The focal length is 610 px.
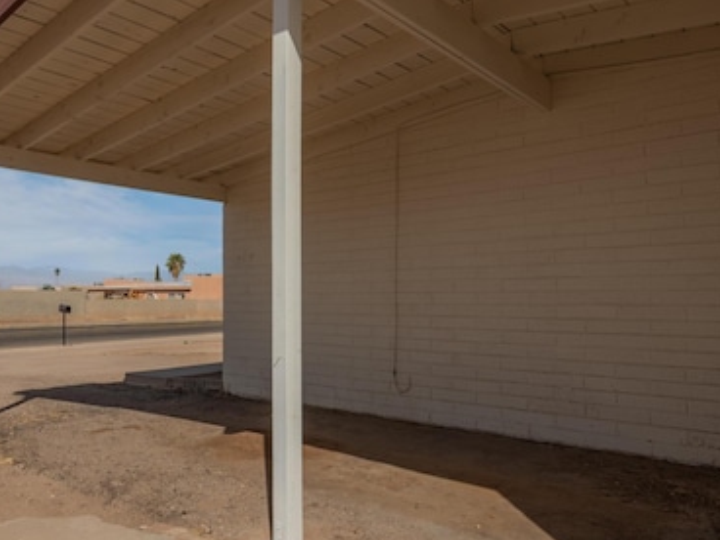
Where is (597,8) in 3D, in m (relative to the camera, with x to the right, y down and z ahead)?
(1.80, -2.02, 5.20)

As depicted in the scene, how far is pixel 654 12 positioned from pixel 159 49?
378cm

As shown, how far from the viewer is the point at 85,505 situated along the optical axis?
4018 mm

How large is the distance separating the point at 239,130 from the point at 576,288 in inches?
149

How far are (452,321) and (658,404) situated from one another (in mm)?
1978

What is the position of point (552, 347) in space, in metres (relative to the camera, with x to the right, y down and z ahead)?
(1.78, 0.74, 6.17)

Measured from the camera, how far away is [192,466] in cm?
499

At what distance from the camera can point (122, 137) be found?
638cm

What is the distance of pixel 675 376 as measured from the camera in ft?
18.3

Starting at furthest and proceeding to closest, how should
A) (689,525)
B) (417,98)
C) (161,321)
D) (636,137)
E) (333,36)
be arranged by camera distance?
1. (161,321)
2. (417,98)
3. (636,137)
4. (333,36)
5. (689,525)

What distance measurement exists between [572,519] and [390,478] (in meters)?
1.32

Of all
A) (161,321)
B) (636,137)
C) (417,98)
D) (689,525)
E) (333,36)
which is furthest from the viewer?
(161,321)

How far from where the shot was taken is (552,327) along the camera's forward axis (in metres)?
6.18

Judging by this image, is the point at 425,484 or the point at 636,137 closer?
the point at 425,484

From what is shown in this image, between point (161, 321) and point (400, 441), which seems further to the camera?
point (161, 321)

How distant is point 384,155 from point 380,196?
478 millimetres

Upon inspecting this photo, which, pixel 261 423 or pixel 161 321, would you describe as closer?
pixel 261 423

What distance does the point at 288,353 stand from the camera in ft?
10.3

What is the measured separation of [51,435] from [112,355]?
9546 mm

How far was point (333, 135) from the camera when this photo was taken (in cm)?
772

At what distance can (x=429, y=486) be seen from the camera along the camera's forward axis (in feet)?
15.4

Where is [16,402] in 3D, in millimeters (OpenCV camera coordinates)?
(-4791, 1846, 7901)

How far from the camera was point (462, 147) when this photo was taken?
22.2 ft
